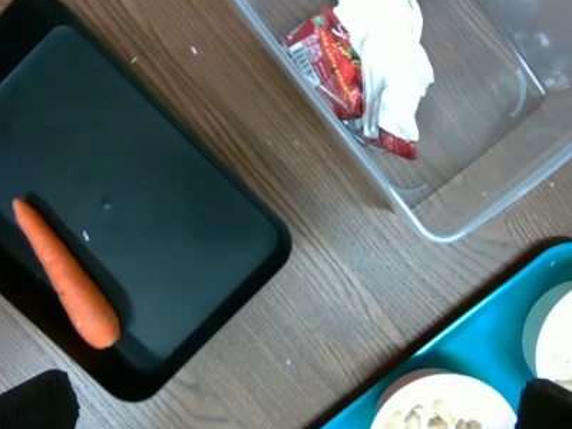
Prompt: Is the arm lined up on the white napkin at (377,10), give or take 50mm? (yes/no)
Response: no

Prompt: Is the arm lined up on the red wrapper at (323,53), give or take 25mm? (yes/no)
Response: no

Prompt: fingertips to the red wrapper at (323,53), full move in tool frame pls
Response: right by 19mm; up by 39mm; forward by 302mm

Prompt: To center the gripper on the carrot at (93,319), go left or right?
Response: left

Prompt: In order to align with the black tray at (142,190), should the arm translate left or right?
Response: left

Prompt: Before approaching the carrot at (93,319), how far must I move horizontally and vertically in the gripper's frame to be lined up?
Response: left by 160mm; down by 149mm

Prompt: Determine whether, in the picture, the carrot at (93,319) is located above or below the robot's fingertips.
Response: above

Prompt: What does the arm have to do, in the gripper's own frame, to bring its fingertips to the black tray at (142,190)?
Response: left by 127mm; down by 63mm; forward by 283mm

